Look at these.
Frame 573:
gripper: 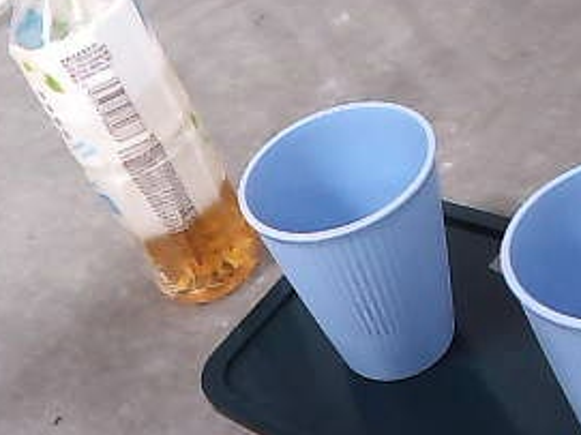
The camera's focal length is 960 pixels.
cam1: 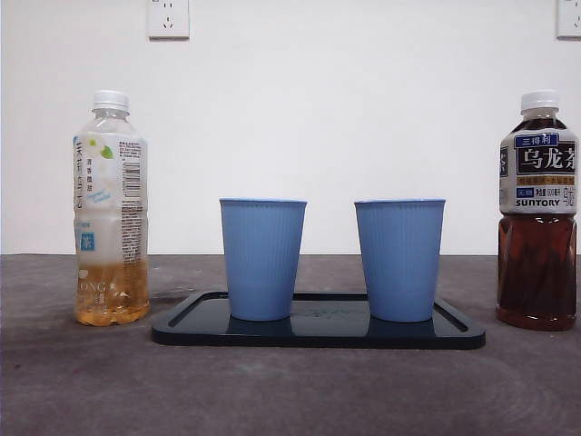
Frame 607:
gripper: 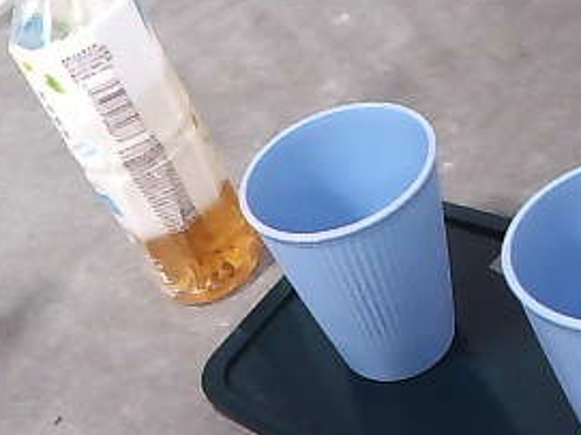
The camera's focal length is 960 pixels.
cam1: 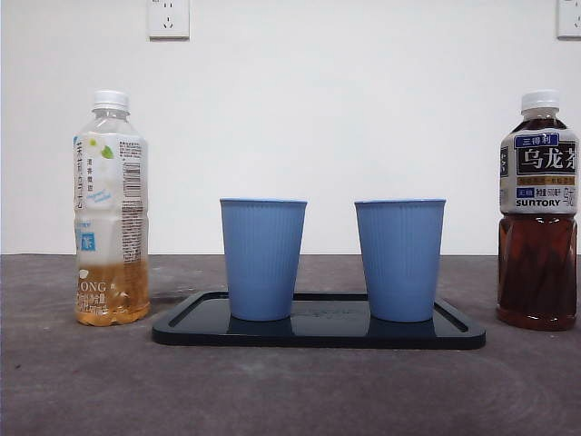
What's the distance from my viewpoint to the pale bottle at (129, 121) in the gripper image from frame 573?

about 44.4 cm

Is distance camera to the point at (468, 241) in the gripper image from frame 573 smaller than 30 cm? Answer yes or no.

no

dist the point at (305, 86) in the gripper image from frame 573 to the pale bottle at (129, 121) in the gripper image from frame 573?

about 22.5 cm

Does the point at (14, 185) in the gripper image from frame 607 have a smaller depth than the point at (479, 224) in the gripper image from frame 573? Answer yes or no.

no

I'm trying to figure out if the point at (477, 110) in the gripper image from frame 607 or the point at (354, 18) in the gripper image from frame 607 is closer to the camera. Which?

the point at (477, 110) in the gripper image from frame 607

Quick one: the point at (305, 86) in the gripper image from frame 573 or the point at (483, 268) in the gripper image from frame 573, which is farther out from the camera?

the point at (305, 86) in the gripper image from frame 573

